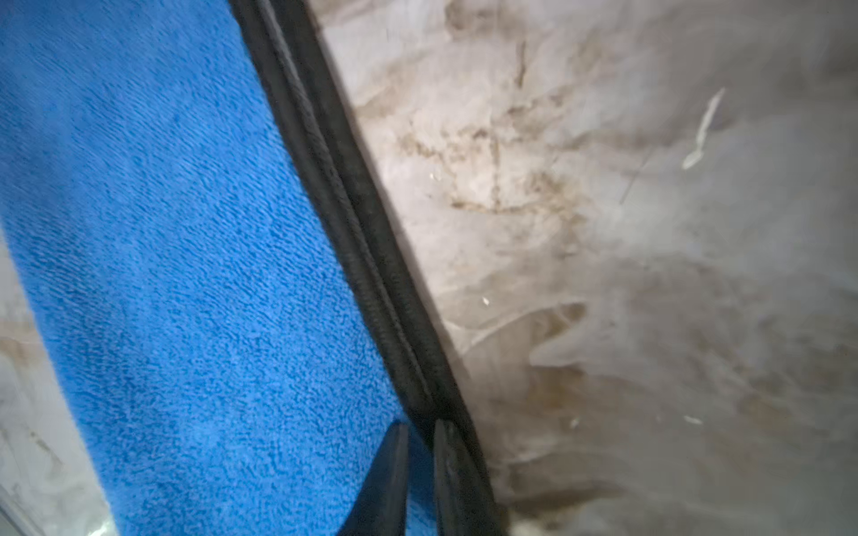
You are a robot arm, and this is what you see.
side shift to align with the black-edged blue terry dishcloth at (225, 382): 7.0 centimetres to the left
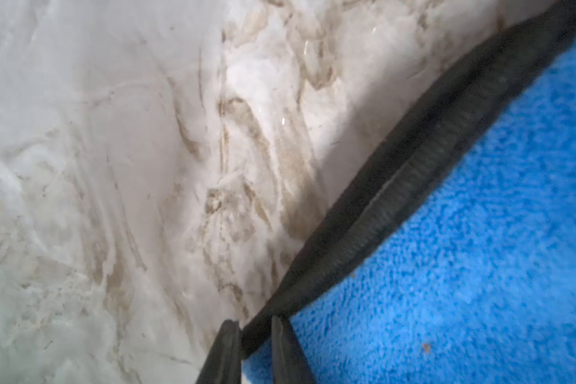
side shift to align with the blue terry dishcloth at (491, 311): 7.1 centimetres to the right
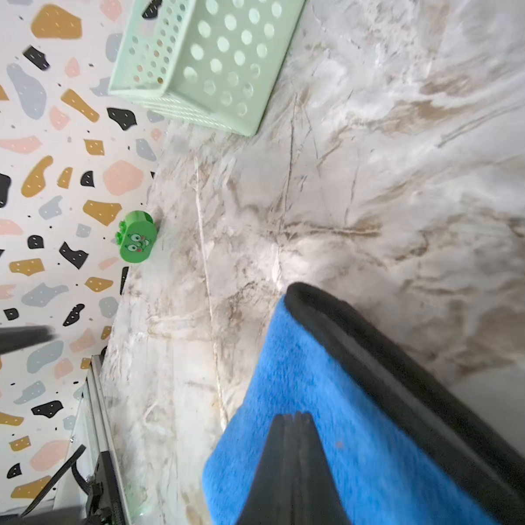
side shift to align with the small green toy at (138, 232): 21.1 centimetres to the left
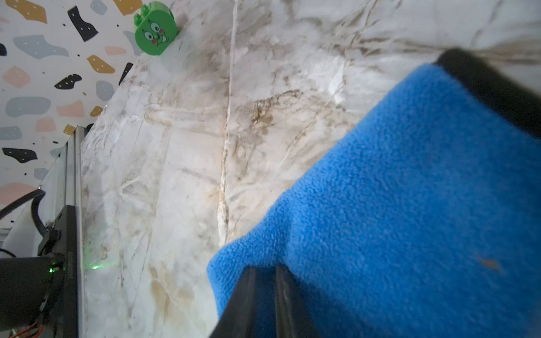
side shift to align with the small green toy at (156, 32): 15.7 centimetres to the left
